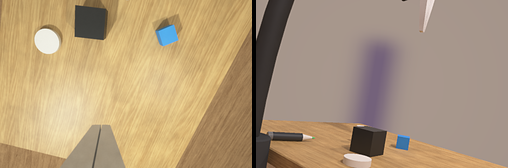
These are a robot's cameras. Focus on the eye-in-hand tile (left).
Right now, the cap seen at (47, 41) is 32 centimetres from the gripper tips.
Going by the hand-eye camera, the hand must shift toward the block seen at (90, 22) up.
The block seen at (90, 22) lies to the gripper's left.
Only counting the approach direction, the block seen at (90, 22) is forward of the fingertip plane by 24 centimetres.
